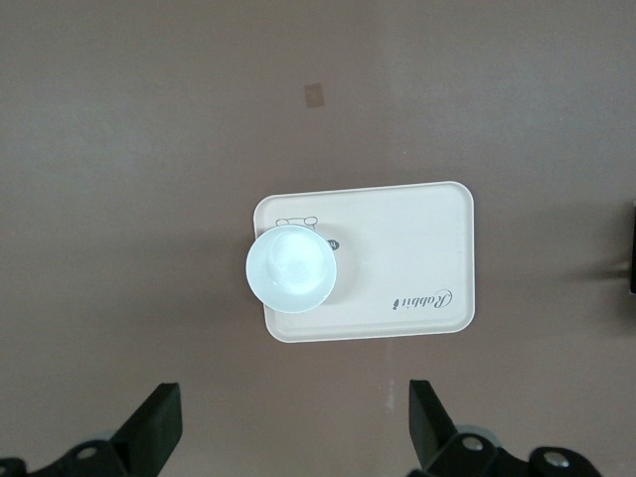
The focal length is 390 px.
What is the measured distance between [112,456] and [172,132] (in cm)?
50.4

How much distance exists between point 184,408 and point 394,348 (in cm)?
34.7

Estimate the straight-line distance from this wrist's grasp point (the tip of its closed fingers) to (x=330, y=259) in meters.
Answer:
0.359

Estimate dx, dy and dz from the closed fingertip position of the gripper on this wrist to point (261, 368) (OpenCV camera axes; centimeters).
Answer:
(-8.1, 13.1, 43.0)

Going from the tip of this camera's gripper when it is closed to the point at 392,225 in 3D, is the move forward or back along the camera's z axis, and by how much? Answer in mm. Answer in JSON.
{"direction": "forward", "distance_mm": 379}

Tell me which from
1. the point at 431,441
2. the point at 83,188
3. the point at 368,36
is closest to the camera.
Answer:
the point at 431,441

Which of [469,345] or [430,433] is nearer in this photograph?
[430,433]

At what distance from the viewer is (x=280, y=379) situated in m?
0.596

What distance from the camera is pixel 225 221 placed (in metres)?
0.554

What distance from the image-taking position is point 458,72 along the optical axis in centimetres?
50.3

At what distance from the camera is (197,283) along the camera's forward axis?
0.573 m

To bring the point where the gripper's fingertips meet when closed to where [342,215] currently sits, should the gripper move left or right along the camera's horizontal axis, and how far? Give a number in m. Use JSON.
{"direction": "right", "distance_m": 0.040}

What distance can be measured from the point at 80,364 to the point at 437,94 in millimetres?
670

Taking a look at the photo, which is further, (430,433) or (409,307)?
(409,307)

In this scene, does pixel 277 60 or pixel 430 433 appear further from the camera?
pixel 277 60

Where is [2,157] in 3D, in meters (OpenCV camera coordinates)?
(-0.459, -0.123, 0.550)

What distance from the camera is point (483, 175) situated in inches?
20.73

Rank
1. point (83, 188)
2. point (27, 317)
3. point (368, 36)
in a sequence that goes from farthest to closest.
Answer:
1. point (27, 317)
2. point (83, 188)
3. point (368, 36)

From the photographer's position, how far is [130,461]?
11.2cm

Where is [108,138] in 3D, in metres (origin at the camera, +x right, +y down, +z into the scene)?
(-0.299, -0.147, 0.539)

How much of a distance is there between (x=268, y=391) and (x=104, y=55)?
1.762 feet

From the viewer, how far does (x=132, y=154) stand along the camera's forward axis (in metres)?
0.542

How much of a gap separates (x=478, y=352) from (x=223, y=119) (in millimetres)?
501

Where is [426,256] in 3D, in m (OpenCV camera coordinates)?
(0.151, 0.020, 0.549)

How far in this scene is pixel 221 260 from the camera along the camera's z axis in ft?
1.853

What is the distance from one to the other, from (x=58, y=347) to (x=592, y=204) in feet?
2.702

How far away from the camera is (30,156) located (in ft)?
1.799
